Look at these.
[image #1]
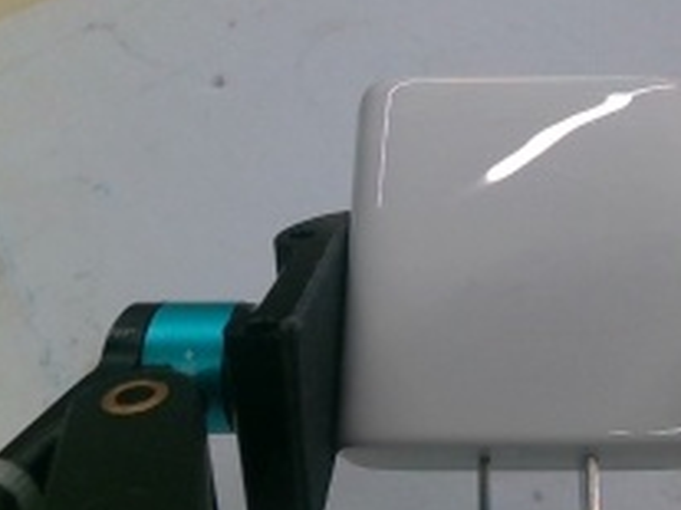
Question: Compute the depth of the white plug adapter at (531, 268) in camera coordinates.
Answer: The depth is 3.6 in.

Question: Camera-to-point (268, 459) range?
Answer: Maybe 3.1 in.

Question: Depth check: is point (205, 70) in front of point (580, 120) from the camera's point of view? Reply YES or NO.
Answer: NO

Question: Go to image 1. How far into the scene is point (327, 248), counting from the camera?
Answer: Close to 3.7 in.

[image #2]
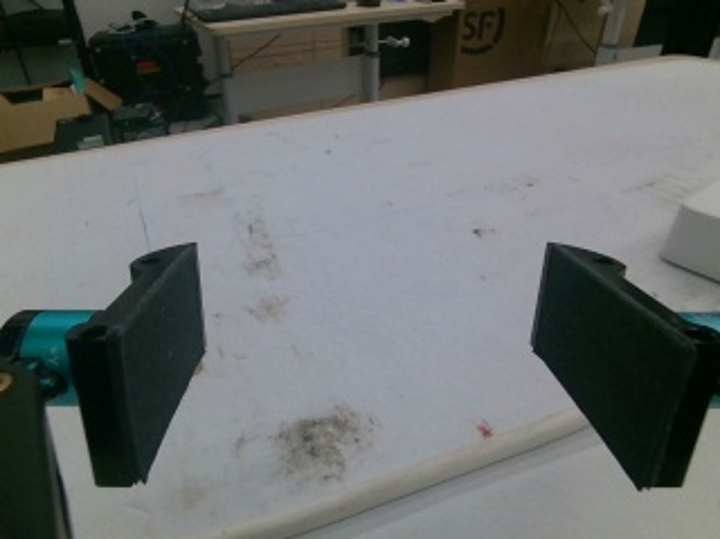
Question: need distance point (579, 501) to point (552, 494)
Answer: The distance is about 0.3 in.

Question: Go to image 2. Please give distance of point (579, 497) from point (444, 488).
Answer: Estimated: 1.5 in.

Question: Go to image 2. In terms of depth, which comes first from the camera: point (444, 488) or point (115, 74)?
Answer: That would be point (444, 488).

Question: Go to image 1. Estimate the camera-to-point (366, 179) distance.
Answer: It's about 3.9 in away.

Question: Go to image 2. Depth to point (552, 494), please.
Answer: Maybe 5.7 in.

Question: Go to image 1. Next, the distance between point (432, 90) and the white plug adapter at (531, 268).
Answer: The distance is about 1.2 in.

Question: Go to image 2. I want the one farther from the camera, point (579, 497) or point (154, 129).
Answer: Point (154, 129) is more distant.

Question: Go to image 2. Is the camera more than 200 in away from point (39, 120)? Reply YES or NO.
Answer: NO

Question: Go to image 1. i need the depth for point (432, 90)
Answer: Estimated at 4.1 in.

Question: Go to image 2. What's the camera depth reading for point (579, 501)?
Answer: About 5.7 in from the camera.

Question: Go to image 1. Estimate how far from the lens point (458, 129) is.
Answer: About 4.0 in.

